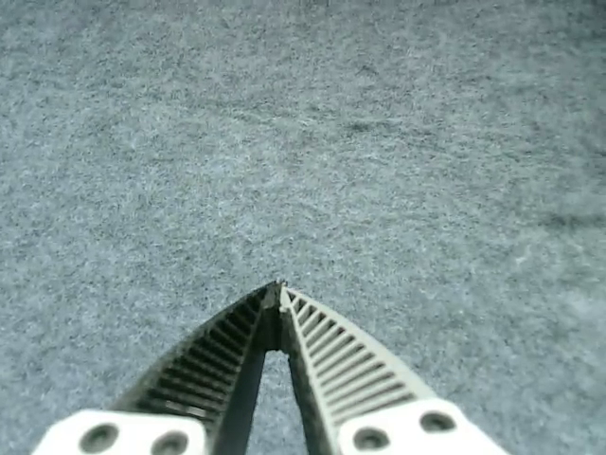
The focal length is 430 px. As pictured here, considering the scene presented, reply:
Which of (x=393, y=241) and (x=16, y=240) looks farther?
(x=16, y=240)

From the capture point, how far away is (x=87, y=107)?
0.227 metres

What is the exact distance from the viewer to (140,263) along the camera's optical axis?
0.629ft

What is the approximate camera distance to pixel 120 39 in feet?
0.790

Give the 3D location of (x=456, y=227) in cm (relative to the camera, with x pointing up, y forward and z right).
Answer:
(0.0, 17.7, 6.4)

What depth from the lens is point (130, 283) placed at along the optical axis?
189 millimetres

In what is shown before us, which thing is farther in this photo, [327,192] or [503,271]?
[327,192]

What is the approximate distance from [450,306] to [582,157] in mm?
86

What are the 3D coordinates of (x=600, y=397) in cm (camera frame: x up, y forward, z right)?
(-6.0, 14.9, 10.5)

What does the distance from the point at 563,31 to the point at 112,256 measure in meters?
0.236

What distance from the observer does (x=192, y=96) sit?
220mm

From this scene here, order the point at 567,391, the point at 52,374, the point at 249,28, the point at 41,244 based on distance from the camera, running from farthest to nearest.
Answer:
1. the point at 249,28
2. the point at 41,244
3. the point at 52,374
4. the point at 567,391

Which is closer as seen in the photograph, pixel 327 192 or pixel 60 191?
pixel 327 192

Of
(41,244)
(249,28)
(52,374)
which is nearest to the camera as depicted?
(52,374)

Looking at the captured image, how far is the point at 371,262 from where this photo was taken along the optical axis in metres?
0.177

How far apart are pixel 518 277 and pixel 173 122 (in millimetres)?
173

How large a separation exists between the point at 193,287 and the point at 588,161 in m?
0.175

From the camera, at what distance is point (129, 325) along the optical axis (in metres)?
0.183

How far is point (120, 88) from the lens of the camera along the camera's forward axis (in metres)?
0.228

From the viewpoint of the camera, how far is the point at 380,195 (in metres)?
0.187

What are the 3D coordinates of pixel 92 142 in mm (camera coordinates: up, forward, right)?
(43, 219, -107)

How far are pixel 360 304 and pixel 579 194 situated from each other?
100 mm
